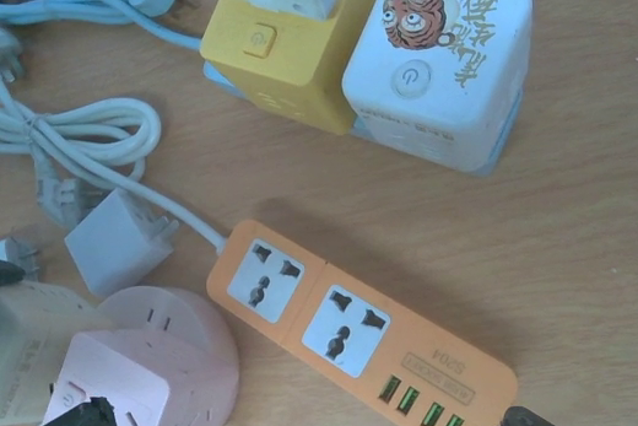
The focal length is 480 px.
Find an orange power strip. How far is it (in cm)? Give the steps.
Position in the image: (431, 382)
Edges: (334, 380), (385, 296)
Span in pixels = sqrt((385 - 334)**2 + (380 - 296)**2) = 98 px
True span ~ 4.7 cm
Depth = focal length * true span / span in pixels = 480 * 4.7 / 98 = 23.0 cm
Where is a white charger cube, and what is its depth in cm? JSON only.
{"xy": [436, 71], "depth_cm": 17.1}
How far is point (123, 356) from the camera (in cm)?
20.6
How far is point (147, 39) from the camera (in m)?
0.336
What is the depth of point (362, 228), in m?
0.264
